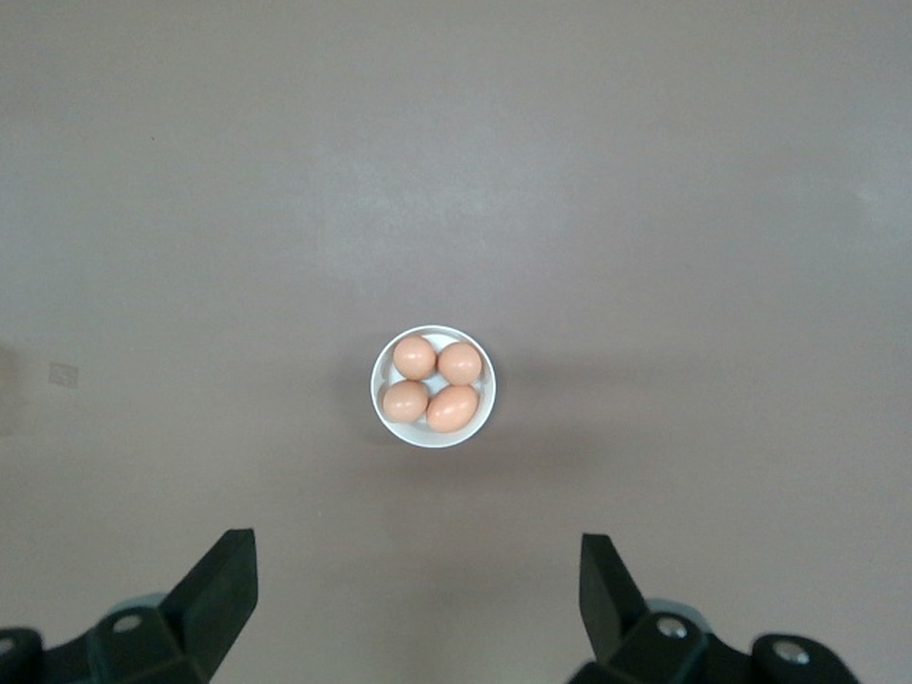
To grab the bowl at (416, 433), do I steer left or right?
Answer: Left.
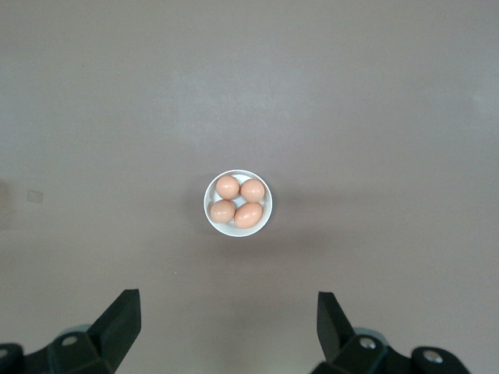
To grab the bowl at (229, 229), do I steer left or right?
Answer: Left.
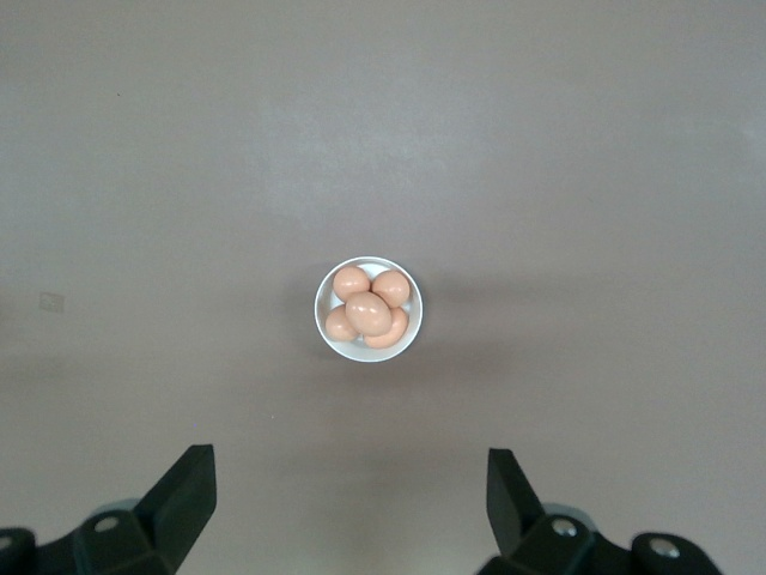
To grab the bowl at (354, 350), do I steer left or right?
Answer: Left.
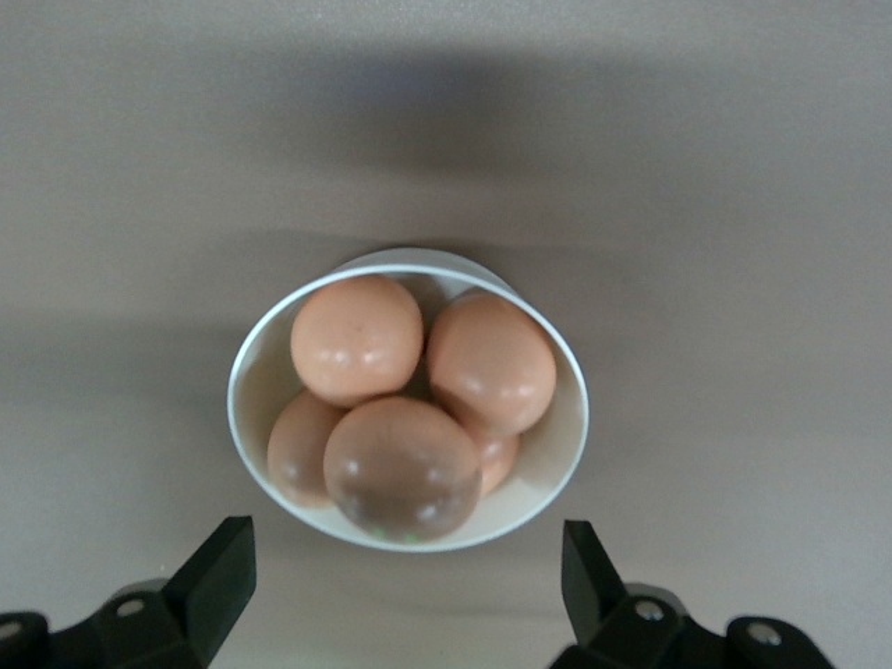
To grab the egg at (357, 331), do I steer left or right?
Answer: Left.
